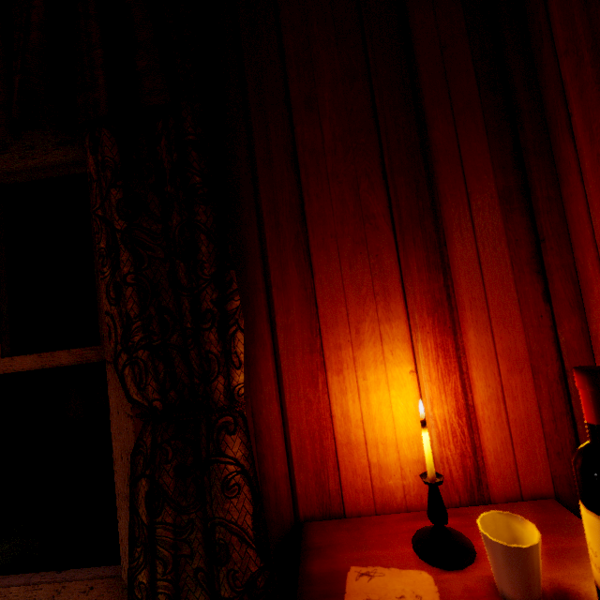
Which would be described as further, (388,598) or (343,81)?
(343,81)

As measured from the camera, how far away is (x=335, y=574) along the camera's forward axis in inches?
29.6

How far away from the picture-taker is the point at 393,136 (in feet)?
3.46

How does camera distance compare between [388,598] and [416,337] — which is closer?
[388,598]

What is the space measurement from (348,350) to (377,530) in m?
0.53

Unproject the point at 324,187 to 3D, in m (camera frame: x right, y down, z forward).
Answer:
(0.09, -0.39, 1.05)

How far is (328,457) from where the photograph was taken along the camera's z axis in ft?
3.25

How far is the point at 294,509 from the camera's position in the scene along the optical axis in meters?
0.98

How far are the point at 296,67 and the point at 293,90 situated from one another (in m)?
0.09

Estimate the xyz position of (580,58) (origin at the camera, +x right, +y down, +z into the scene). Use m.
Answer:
(0.82, -0.71, 0.88)

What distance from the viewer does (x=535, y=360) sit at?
0.97 metres

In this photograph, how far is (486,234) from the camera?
3.32ft

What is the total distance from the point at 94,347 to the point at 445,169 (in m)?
1.38

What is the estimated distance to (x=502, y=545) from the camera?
612 millimetres

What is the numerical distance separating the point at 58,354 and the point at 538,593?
1480mm

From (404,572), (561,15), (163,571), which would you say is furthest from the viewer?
(561,15)

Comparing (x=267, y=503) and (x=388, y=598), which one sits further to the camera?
(x=267, y=503)

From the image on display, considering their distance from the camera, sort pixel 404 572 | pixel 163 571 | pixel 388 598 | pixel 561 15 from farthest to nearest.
pixel 561 15
pixel 163 571
pixel 404 572
pixel 388 598

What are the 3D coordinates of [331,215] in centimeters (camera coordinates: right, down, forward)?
(11, -30, 105)

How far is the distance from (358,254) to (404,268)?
162mm

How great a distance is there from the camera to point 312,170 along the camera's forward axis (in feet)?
3.49

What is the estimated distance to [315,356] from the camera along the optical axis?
1.02 meters

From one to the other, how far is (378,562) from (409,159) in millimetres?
1207
